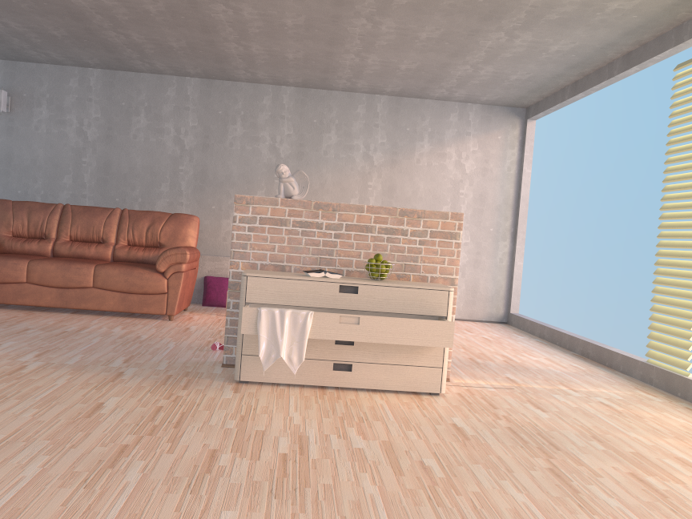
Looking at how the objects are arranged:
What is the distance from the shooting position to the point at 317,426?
3.15 metres

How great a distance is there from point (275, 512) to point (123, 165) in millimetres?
6358

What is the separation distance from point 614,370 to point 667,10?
8.45 ft

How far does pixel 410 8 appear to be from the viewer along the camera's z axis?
4.97m

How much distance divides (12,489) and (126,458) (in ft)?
1.43

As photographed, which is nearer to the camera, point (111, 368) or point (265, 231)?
point (111, 368)

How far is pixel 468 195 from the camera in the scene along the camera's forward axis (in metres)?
8.10

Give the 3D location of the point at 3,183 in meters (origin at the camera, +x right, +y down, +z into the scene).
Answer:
(-3.73, -0.83, 7.73)

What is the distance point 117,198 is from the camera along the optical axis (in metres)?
7.83

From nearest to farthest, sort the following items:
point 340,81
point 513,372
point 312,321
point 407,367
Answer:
point 312,321 < point 407,367 < point 513,372 < point 340,81

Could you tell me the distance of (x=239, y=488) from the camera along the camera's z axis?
231cm

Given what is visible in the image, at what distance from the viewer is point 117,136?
7802mm

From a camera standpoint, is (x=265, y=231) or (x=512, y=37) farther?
(x=512, y=37)

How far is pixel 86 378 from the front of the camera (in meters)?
3.74

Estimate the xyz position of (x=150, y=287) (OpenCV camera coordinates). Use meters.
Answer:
(-1.70, 0.24, 6.15)

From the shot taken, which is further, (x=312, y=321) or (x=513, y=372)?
(x=513, y=372)

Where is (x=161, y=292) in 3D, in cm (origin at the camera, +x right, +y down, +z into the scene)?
(-161, 29, 617)

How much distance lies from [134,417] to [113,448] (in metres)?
0.45

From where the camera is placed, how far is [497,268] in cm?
816

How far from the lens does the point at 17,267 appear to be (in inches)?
239

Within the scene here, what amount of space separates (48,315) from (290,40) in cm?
309

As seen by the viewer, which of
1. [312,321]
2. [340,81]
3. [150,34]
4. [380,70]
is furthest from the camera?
[340,81]

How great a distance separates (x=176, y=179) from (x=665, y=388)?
5.39m
